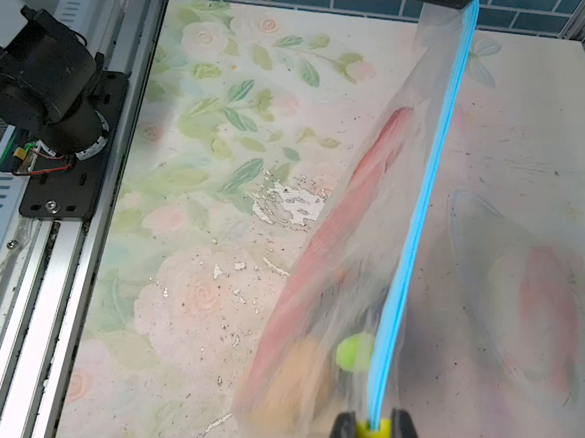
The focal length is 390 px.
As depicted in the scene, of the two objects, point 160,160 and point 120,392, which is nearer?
point 120,392

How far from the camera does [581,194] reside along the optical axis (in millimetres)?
488

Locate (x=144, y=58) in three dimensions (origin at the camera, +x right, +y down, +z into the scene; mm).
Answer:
(-197, -208, 584)

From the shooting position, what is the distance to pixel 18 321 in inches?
17.56

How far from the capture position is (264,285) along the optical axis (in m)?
0.451

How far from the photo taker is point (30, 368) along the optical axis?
1.403ft

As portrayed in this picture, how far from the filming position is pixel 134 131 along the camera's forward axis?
1.760ft

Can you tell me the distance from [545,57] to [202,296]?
64.6cm

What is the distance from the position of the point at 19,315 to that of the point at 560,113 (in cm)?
74.0

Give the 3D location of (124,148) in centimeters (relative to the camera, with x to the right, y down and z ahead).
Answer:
(-20.0, -8.2, 52.7)

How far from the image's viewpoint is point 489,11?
2.119ft

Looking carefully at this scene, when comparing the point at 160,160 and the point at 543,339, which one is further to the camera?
the point at 160,160

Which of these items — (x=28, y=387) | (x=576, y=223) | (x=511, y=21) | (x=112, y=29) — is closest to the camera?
(x=28, y=387)

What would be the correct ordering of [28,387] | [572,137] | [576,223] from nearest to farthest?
[28,387], [576,223], [572,137]

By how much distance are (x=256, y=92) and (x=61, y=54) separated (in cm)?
22.6

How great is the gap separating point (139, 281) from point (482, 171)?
1.467ft

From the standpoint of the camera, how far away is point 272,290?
44.8 cm

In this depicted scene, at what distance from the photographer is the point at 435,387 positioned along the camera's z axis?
0.400 meters

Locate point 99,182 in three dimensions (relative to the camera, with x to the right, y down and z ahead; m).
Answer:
(-0.215, -0.040, 0.499)

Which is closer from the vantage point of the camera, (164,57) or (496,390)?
(496,390)

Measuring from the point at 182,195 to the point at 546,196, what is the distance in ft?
1.580

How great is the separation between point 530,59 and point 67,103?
0.657 meters

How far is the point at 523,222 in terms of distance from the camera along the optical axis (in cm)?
47.3
